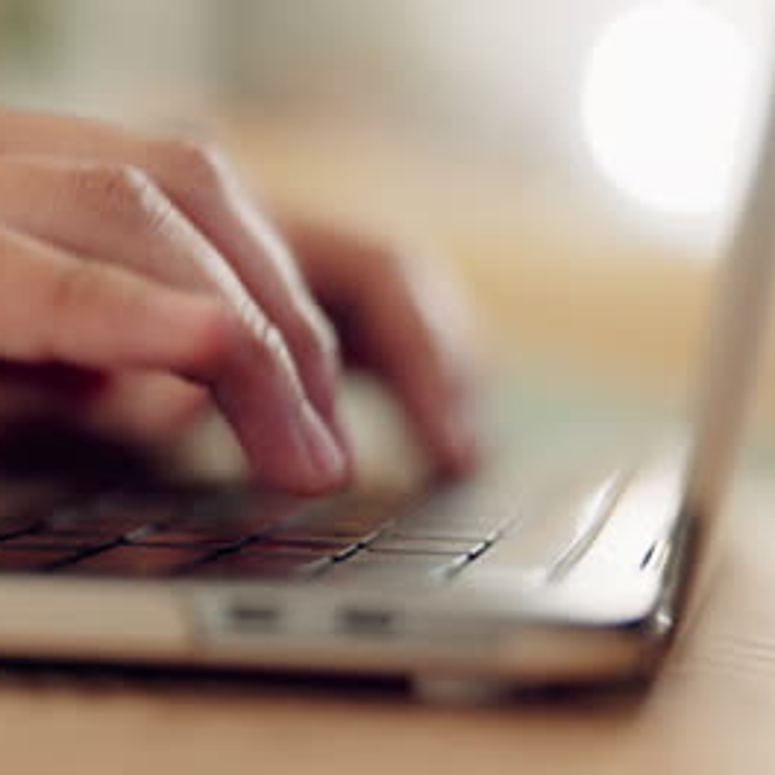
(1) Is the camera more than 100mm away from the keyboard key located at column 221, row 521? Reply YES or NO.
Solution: YES.
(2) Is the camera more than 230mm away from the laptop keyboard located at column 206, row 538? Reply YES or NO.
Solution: YES.
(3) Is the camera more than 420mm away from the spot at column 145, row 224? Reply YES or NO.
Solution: NO.
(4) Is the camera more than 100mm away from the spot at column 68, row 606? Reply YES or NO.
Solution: YES.
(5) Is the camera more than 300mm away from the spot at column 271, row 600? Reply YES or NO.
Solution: NO.
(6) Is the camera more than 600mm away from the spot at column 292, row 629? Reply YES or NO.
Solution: NO.
